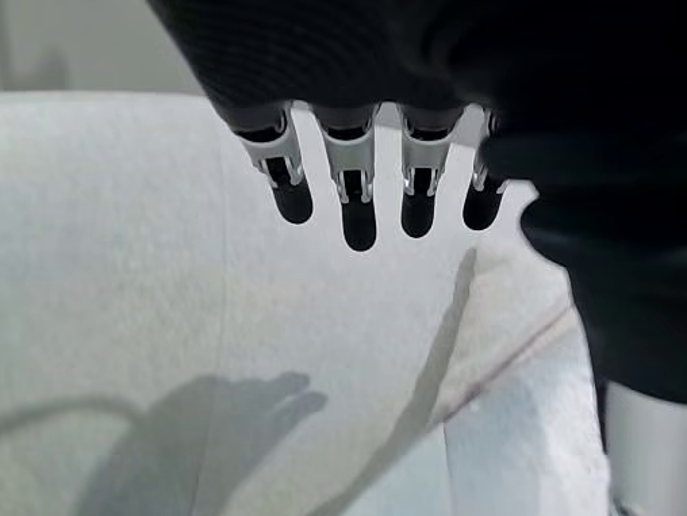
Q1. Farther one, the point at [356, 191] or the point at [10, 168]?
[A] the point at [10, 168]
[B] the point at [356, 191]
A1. A

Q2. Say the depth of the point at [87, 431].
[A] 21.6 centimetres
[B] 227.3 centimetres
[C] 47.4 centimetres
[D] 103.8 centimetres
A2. A

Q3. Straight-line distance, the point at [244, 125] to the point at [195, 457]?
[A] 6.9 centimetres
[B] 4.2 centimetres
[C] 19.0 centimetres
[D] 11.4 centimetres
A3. C

